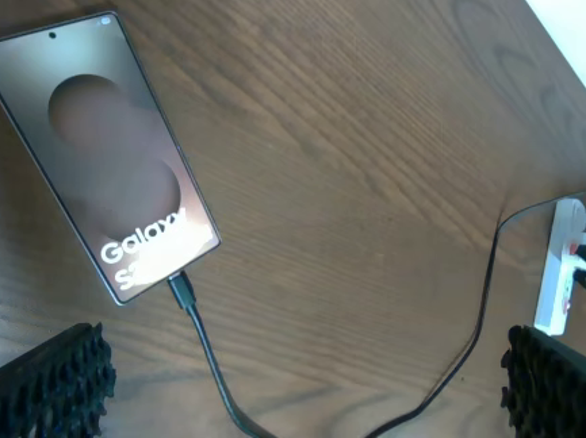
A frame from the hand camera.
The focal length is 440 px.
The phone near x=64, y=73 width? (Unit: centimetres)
8 cm, roughly.
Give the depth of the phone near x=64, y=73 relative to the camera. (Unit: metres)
0.24 m, roughly.
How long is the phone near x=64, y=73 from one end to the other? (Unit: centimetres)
Looks like 16 cm.
